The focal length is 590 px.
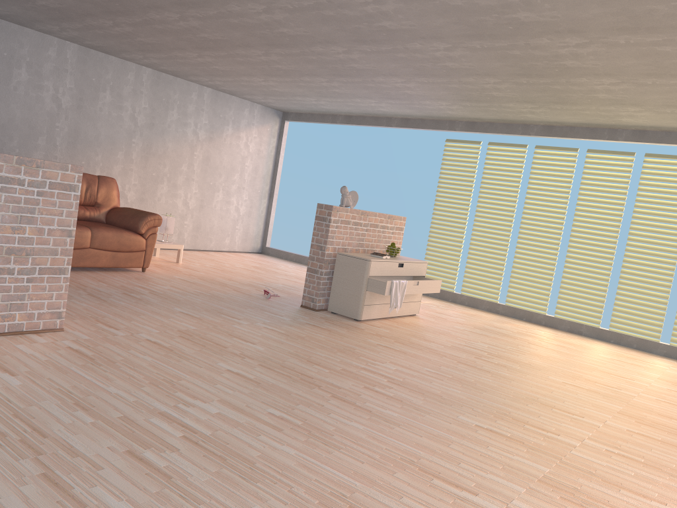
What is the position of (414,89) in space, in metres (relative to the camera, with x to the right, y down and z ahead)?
(0.85, -1.83, 6.53)

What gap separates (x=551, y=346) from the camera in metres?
6.01

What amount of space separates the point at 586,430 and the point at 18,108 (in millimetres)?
6659

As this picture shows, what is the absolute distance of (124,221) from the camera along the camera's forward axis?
6.42m

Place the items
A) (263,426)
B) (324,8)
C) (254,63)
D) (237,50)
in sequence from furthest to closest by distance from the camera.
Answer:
(254,63) → (237,50) → (324,8) → (263,426)

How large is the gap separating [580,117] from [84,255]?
5504 mm

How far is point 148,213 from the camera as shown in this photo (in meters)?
6.39

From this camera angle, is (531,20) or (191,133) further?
(191,133)

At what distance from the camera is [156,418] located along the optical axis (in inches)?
104

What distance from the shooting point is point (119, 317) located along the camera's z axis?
4.33 metres

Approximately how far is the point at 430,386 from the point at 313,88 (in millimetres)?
4741

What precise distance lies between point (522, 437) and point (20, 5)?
587cm

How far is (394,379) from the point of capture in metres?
3.89

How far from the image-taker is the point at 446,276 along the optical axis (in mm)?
8169

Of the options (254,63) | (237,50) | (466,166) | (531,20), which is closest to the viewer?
(531,20)

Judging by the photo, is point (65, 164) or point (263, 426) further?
point (65, 164)

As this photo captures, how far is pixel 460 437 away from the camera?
3.03m

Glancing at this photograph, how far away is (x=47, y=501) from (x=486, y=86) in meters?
5.27

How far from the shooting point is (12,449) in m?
2.17

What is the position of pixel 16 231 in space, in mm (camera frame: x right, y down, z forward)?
(-1875, -129, 3411)

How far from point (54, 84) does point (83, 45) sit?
61cm

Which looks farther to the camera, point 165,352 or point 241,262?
point 241,262

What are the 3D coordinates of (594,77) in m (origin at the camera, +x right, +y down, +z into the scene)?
(2.15, -1.48, 4.91)
